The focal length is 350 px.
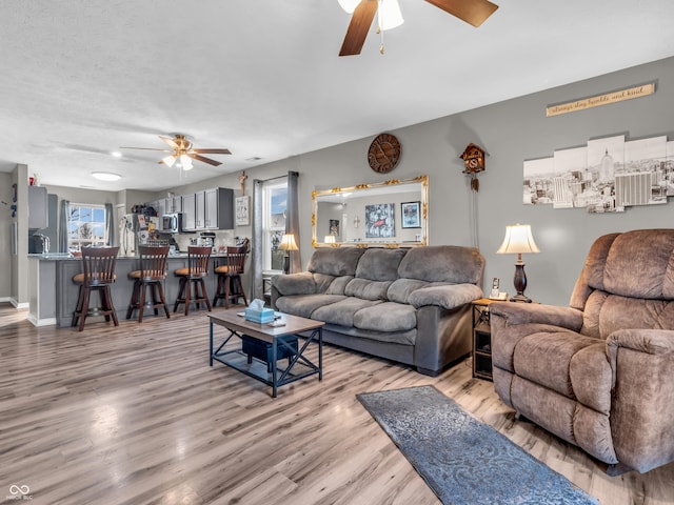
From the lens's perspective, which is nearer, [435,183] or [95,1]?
[95,1]

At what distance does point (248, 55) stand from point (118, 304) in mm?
4063

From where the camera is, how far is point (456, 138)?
3729mm

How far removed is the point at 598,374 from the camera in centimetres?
156

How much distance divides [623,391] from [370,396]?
56.2 inches

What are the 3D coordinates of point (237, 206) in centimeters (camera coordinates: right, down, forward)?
(-187, -86, 656)

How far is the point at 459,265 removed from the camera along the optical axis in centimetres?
339

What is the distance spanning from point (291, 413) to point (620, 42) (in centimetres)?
337

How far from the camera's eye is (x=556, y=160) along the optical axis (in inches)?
122

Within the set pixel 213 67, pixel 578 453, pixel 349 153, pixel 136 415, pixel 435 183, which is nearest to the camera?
pixel 578 453

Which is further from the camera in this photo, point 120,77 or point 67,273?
point 67,273

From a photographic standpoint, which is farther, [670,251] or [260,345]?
[260,345]

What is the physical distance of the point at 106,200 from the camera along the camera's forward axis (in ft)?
29.8

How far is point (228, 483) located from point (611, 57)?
3724mm

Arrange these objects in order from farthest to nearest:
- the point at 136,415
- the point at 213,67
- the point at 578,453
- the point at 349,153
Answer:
the point at 349,153
the point at 213,67
the point at 136,415
the point at 578,453

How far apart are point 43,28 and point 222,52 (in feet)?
3.63

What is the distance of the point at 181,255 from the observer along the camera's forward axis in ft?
19.4

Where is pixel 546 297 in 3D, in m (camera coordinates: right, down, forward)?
(1.91, 0.41, 3.19)

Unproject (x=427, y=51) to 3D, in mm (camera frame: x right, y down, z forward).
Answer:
(661, -1480, 2562)

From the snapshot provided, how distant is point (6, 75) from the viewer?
2865mm

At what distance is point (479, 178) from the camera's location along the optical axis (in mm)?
3580

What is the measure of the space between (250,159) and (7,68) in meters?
3.19

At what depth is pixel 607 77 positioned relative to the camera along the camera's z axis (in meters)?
2.87
